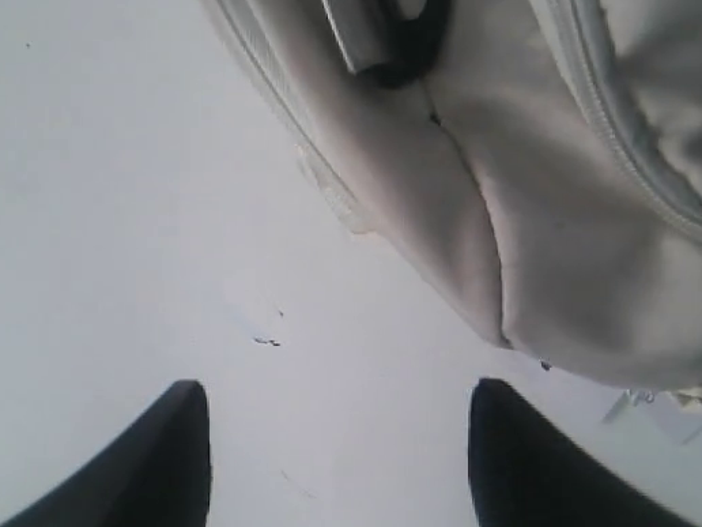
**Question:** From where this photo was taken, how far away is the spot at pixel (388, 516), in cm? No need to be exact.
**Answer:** 35 cm.

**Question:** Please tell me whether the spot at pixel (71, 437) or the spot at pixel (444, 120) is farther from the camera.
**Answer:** The spot at pixel (71, 437).

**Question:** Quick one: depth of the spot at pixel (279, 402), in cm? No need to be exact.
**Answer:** 36 cm.

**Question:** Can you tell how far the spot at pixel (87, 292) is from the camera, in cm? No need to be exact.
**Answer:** 39 cm.

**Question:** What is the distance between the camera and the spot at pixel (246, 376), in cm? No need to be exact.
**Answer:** 37 cm.

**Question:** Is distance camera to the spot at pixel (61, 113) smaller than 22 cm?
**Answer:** No.

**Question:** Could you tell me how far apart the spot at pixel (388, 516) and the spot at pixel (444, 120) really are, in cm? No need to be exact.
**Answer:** 22 cm.

